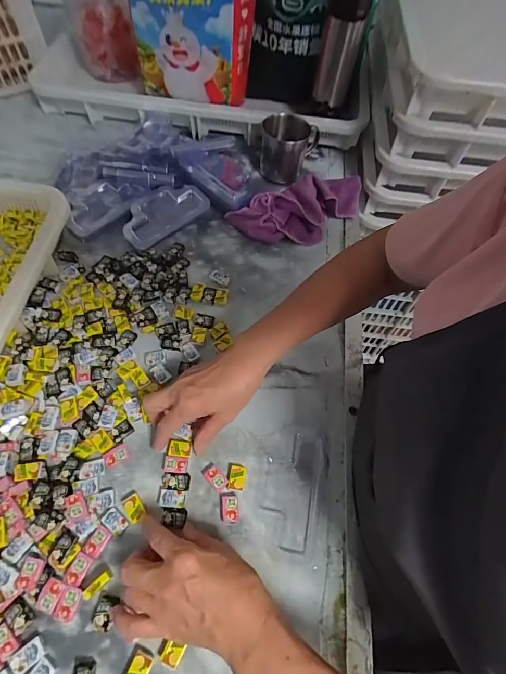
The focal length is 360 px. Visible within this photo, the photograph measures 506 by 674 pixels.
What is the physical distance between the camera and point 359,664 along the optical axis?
0.329 meters

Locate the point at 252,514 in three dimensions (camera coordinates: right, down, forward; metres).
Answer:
(0.000, 0.191, 0.385)

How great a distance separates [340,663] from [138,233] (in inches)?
22.85

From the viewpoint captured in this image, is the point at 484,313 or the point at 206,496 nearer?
the point at 484,313

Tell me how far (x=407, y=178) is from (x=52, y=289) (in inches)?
23.54

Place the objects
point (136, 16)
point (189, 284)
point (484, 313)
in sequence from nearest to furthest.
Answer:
1. point (484, 313)
2. point (189, 284)
3. point (136, 16)

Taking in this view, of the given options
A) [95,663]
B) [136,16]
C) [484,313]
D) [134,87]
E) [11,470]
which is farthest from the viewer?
[134,87]

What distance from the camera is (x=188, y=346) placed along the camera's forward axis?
18.72 inches

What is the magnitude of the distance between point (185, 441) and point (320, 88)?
0.626 m

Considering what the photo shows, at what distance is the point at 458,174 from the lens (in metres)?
0.580

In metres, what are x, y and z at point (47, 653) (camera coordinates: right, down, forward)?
(-0.182, 0.280, 0.318)

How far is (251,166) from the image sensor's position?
687mm

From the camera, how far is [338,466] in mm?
417

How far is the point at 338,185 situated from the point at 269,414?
441 millimetres

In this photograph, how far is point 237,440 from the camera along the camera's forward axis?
42.5cm

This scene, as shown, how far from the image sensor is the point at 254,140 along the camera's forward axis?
2.404 ft

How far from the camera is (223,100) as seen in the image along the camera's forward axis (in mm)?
680

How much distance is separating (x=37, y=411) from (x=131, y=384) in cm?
10.6

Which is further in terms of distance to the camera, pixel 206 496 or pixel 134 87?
pixel 134 87

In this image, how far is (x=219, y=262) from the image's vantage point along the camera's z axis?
56.0cm

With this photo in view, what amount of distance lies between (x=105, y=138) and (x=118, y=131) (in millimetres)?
32

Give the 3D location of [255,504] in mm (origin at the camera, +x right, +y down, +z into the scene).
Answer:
(3, 183, 391)

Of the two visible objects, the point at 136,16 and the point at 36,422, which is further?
the point at 136,16
